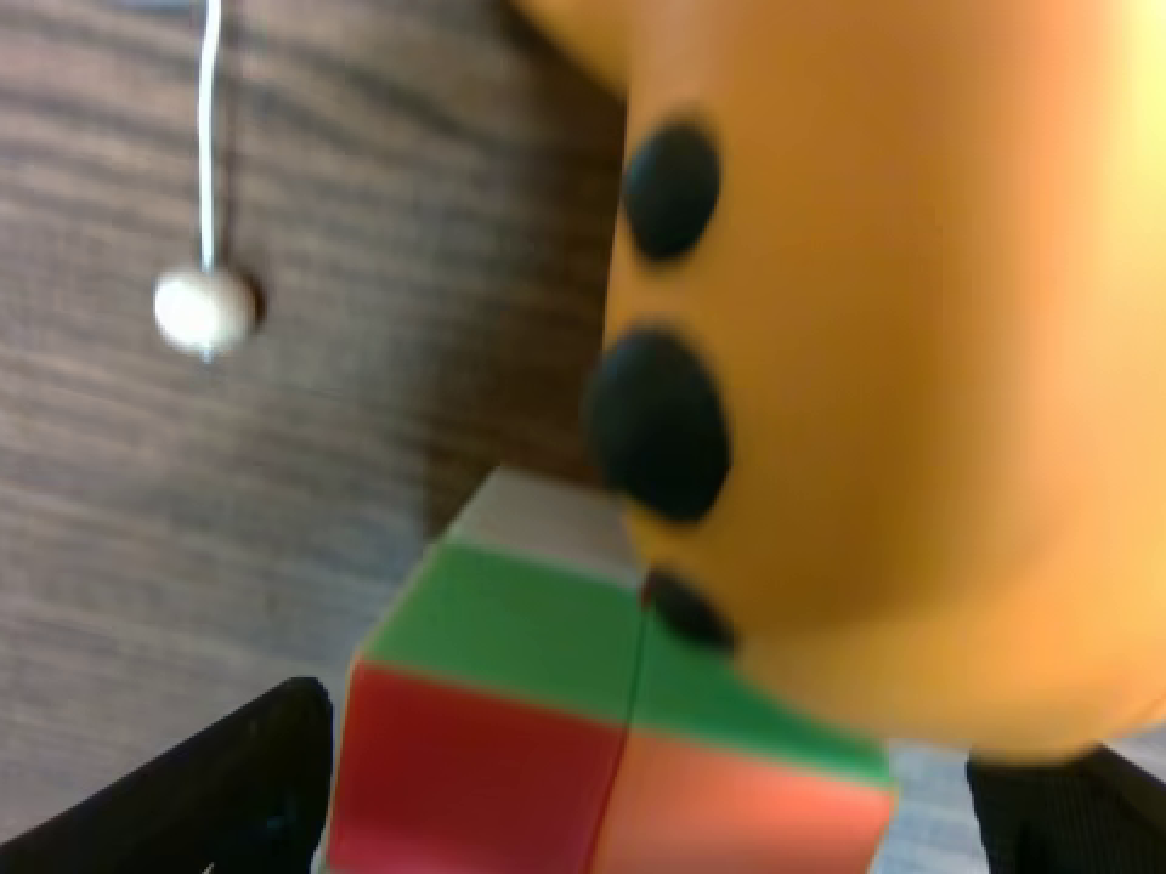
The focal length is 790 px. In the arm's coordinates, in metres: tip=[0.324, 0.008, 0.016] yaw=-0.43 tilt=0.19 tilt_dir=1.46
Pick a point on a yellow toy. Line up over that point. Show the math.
Yellow toy: pixel (1004, 399)
Going straight down, the gripper lands at: (651, 719)
Error right in the image ≈ 0.021 m
Error up in the image ≈ 0.049 m
Image right, in the arm's axes = (cos(yaw), sin(yaw)) = (cos(-0.43), sin(-0.43)) = (0.909, -0.417)
Image up, in the arm's axes = (-sin(yaw), cos(yaw)) = (0.417, 0.909)
Move = error right · image right + error up · image up = 0.021 · (0.909, -0.417) + 0.049 · (0.417, 0.909) = (0.040, 0.036) m
Goal = tip + move = (0.324, 0.008) + (0.040, 0.036) = (0.364, 0.044) m
Length of the move = √(0.040² + 0.036²) = 0.054 m
Lined up before the move (within 0.02 m)? 0.054 ≥ 0.02, so no
